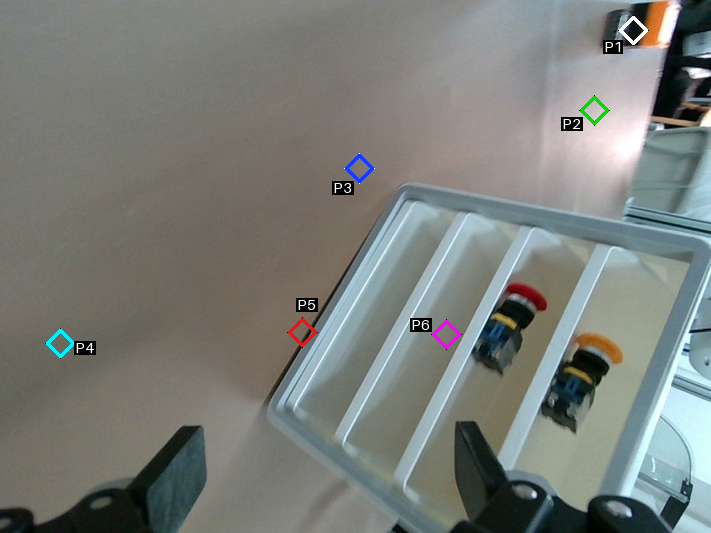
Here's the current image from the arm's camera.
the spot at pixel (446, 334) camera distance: 40 cm.
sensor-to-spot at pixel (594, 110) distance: 90 cm.
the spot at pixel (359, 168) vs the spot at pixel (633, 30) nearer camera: The spot at pixel (359, 168).
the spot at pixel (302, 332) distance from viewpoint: 43 cm.
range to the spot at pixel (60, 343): 27 cm.
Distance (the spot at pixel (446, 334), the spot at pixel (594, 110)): 76 cm.
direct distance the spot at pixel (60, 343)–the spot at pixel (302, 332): 21 cm.
